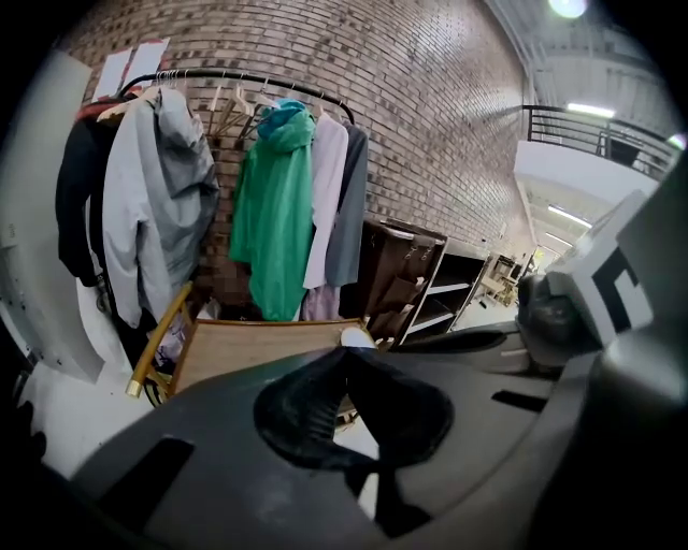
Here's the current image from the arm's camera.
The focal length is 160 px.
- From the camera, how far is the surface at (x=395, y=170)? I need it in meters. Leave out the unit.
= 0.947
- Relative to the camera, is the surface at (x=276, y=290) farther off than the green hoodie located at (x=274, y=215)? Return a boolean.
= True
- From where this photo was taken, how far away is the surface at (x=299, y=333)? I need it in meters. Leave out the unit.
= 0.552
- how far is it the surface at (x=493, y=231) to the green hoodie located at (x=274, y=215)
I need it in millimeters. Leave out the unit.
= 3165
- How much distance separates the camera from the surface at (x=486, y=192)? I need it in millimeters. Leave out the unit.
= 1538
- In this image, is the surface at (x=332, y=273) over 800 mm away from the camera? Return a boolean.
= False
